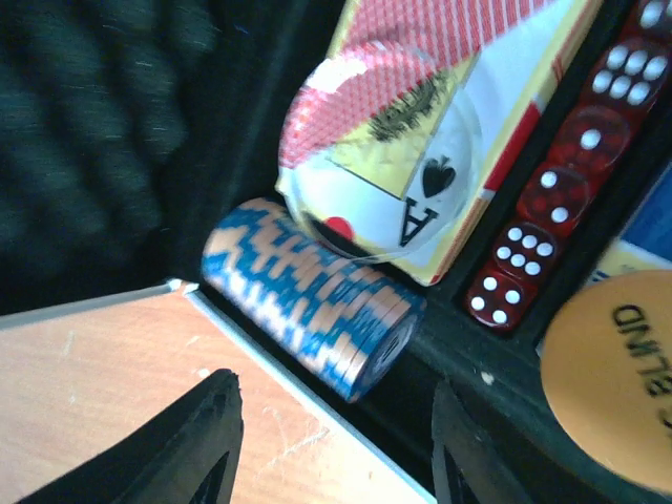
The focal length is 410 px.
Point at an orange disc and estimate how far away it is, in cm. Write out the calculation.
Location: (614, 389)
Edge pixels: (606, 279), (606, 468)
Span in the image = 468 − 279 = 189 px
Real span ≈ 4.3 cm
Depth = focal length × real span / span in the image = 410 × 4.3 / 189 = 9.3 cm
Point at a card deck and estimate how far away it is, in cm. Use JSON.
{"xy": [473, 126], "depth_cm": 10.3}
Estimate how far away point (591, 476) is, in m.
0.117
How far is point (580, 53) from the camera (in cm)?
10.0
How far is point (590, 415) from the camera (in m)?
0.093
